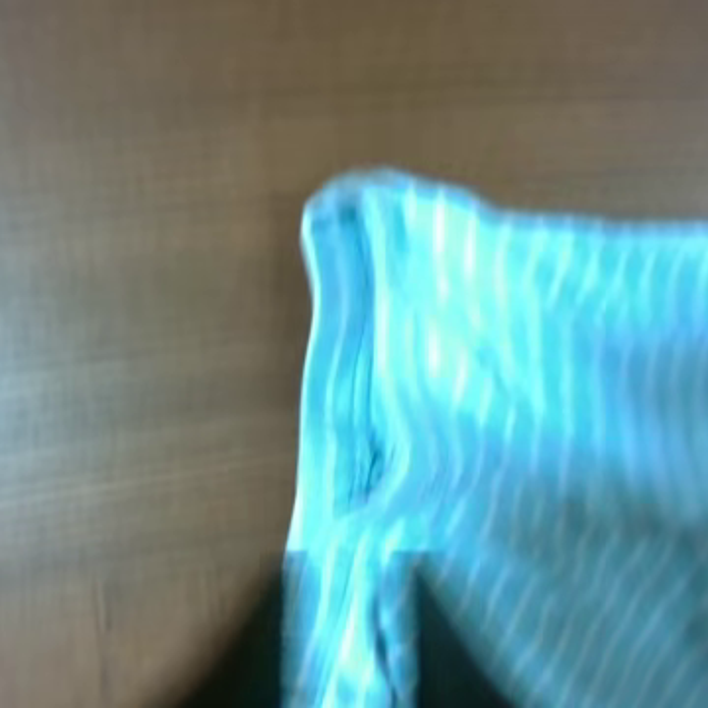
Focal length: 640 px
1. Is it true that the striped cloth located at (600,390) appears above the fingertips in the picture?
Yes
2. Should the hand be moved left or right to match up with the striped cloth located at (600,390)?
Right
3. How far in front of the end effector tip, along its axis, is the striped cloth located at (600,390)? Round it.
Roughly 5 inches
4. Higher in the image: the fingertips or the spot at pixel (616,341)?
The spot at pixel (616,341)
